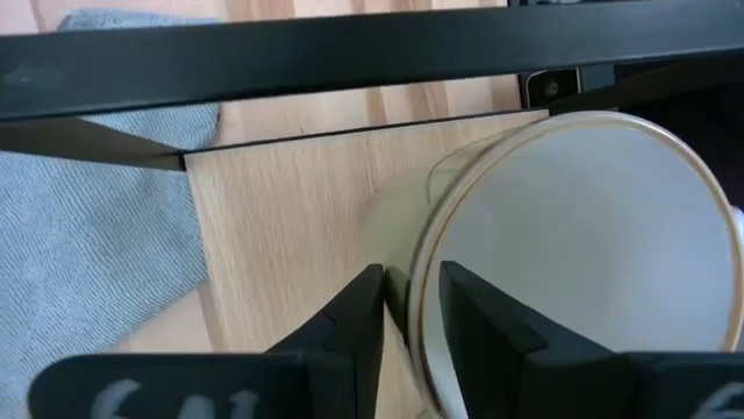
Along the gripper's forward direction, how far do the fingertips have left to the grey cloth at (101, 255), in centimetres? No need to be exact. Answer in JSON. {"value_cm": 8}
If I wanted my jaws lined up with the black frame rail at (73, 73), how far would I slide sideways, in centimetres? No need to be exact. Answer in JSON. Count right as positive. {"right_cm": -5}
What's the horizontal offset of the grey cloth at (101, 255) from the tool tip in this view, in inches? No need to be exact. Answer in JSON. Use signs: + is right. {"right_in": -6}
